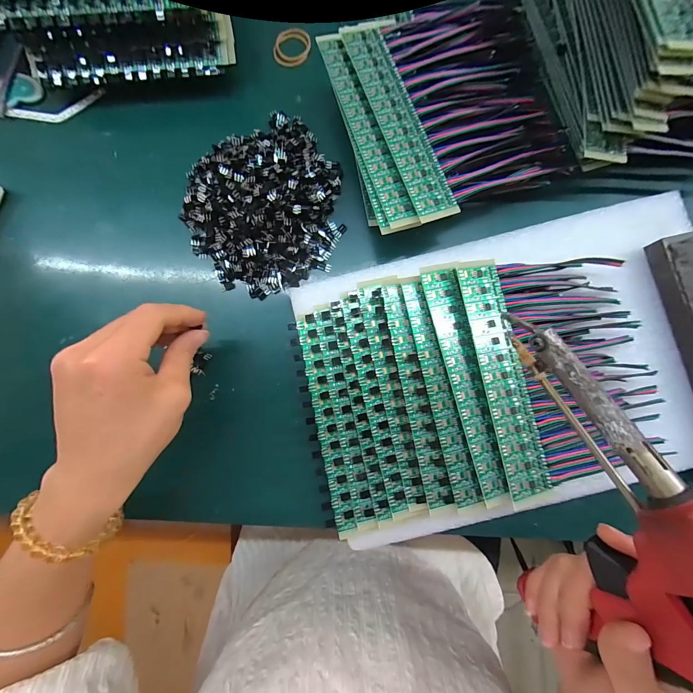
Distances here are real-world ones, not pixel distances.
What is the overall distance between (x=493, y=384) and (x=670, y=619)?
0.416 ft

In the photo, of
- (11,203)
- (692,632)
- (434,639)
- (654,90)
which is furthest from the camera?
(11,203)

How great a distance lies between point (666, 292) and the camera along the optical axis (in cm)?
24.0

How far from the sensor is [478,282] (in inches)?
8.85

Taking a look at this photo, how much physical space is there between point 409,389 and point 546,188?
21.9 centimetres

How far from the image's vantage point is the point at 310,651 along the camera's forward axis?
0.720ft

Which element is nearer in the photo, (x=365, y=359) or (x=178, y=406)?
(x=178, y=406)

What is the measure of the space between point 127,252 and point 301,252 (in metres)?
0.15

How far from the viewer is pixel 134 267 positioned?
277 millimetres

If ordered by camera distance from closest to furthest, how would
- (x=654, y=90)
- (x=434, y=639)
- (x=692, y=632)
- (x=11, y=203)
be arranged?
1. (x=692, y=632)
2. (x=654, y=90)
3. (x=434, y=639)
4. (x=11, y=203)

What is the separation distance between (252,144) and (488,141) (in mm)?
193

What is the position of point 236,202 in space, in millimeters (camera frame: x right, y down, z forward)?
(-88, -116, 257)

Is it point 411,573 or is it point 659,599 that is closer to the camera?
point 659,599

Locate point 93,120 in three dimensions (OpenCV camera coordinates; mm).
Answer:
(-230, -205, 292)

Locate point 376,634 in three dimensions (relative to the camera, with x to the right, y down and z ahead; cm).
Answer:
(2.2, 21.1, 23.5)

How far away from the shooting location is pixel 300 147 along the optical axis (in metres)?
0.28

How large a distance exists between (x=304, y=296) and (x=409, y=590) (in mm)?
278

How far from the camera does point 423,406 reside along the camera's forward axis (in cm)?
22.5

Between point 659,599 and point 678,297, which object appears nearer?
point 659,599

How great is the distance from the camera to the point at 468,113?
251 mm

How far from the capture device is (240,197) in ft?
0.84

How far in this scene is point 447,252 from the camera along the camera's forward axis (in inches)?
10.12

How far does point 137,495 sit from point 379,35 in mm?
395
